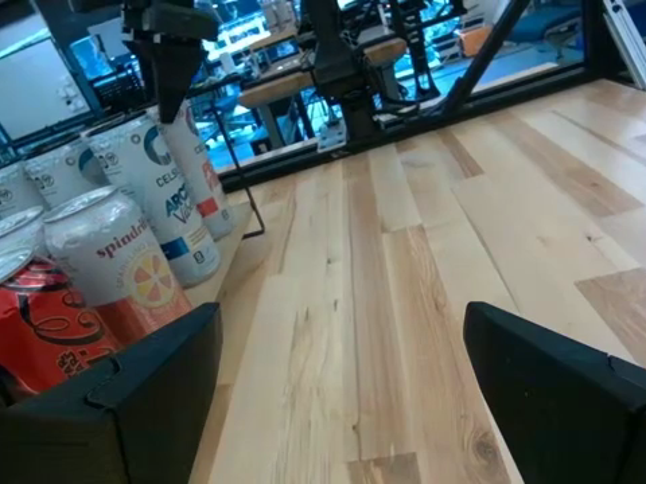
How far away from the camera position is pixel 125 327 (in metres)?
0.296

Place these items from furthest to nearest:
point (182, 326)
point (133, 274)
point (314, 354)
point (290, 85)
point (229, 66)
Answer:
point (229, 66)
point (290, 85)
point (314, 354)
point (133, 274)
point (182, 326)

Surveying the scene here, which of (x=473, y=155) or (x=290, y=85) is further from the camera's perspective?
(x=290, y=85)

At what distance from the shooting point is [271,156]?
781 millimetres

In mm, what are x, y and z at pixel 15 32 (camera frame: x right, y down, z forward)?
(-2282, -1554, 3108)

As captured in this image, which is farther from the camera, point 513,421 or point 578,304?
point 578,304

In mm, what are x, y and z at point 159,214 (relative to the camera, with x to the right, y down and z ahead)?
(-140, -24, 366)

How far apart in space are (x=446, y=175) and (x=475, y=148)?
73 mm

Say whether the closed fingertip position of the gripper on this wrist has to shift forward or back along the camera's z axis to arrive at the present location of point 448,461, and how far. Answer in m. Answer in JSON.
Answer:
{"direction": "forward", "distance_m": 0.124}

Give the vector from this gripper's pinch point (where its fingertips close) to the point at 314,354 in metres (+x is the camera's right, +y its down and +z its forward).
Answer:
(-0.012, 0.067, 0.228)

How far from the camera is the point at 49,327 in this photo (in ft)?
0.689

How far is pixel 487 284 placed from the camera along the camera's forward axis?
34.5cm

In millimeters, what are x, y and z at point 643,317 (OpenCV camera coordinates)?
(197, 47, 274)

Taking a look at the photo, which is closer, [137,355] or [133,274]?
[137,355]

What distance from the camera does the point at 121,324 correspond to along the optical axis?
0.295 meters

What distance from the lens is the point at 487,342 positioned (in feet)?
0.316

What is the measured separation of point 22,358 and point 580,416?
231mm

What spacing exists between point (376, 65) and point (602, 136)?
363mm

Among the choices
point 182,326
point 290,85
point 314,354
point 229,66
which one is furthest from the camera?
point 229,66

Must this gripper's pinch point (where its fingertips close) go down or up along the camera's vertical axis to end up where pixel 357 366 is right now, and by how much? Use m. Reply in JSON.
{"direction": "down", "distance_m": 0.069}

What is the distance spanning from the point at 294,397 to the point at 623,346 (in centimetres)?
20.8

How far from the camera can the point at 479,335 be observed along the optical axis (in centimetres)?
10.1

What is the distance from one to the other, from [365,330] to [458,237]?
5.40 inches

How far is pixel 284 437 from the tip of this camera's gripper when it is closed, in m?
0.202

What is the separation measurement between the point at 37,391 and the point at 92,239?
9.8cm

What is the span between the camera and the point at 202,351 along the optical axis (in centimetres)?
8.9

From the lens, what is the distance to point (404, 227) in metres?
0.458
